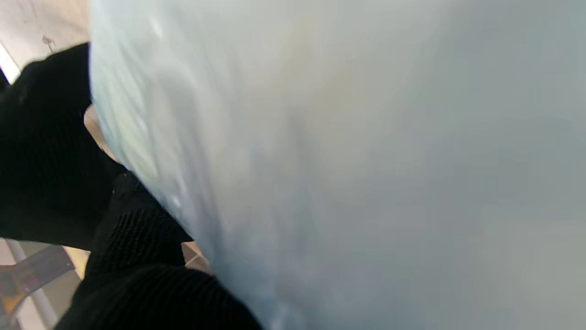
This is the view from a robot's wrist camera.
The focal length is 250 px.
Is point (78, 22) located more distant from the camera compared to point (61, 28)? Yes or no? No.
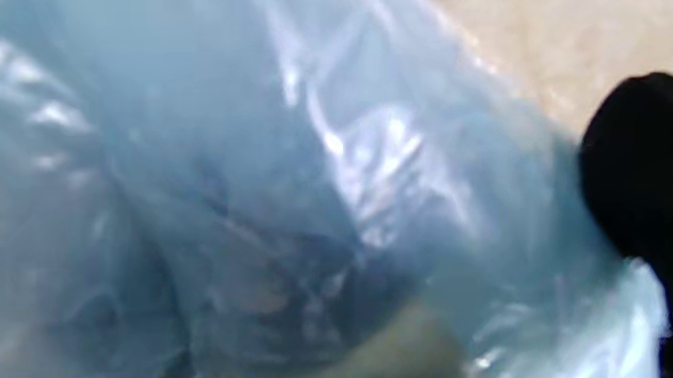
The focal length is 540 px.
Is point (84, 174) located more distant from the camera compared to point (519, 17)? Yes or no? No.
